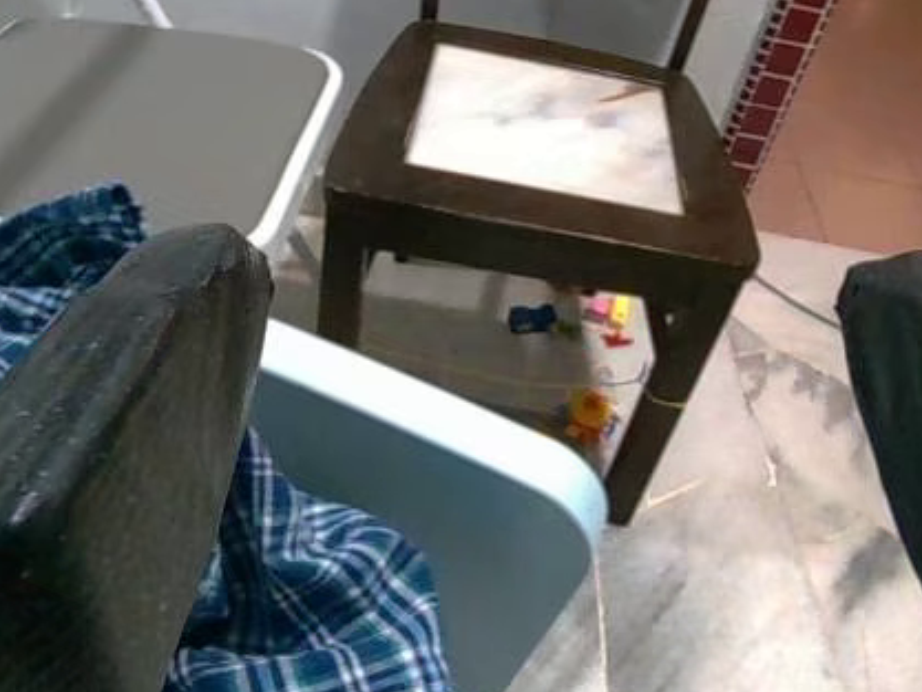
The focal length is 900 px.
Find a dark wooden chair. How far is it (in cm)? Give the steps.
Location: (556, 129)
Edges: (361, 96), (714, 127)
Apparent size = sqrt((714 - 361)^2 + (127 - 96)^2) = 354 px
Real size ≈ 39.8 cm
Distance from the camera = focal length * real size / apparent size = 900 * 39.8 / 354 = 101.2 cm
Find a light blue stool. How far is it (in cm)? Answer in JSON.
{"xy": [403, 434], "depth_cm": 35.8}
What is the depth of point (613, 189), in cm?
89.7
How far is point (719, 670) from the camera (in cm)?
99.1
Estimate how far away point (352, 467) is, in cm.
37.4
